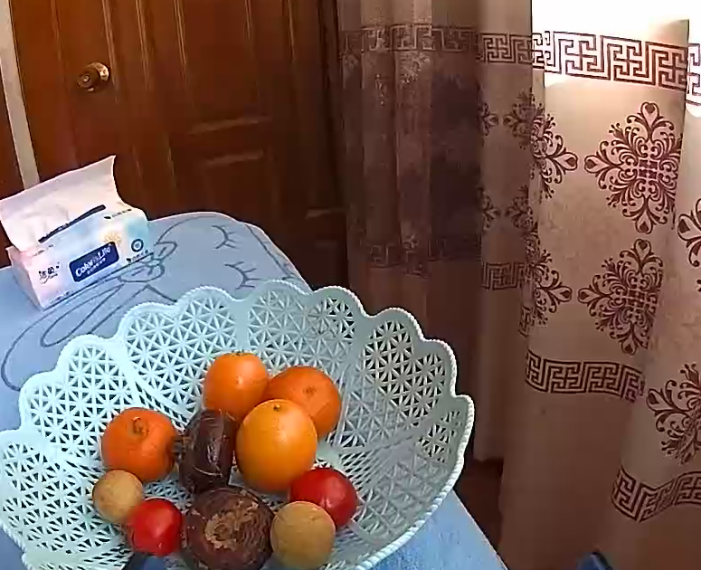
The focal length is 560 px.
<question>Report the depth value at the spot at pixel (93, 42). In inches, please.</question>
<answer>44.9 inches</answer>
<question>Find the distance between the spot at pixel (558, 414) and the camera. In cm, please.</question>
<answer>68.2 centimetres</answer>
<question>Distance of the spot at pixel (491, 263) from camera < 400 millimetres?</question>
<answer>no</answer>
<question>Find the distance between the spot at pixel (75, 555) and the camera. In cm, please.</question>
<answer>18.3 centimetres</answer>
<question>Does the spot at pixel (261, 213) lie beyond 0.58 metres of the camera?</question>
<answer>yes</answer>
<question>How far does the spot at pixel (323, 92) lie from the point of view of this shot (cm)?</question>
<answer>128.4 centimetres</answer>
